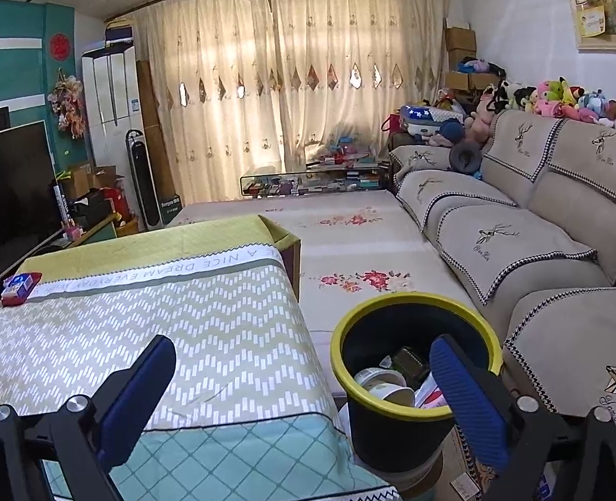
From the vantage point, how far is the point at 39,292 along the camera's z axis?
0.444m

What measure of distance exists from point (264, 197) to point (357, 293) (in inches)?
63.73

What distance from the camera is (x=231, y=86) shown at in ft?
8.379

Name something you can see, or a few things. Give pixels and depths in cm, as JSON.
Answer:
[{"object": "beige sofa", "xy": [558, 245], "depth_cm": 89.9}]

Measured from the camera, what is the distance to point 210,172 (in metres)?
2.870

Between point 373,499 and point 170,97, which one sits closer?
point 373,499

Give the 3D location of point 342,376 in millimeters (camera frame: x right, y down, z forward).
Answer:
(40, 146, 340)

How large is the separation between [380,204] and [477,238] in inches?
46.78

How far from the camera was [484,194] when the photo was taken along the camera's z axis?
151.9 cm

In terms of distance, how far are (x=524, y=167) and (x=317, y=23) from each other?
2.111 m

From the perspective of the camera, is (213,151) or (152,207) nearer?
(152,207)

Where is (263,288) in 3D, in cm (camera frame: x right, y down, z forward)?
(-6.3, 5.4, 43.4)

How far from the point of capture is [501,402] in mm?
65

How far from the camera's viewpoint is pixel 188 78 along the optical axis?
2.459 metres

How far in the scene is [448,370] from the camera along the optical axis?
92 millimetres

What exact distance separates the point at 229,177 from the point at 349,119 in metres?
1.277

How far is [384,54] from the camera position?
2370mm
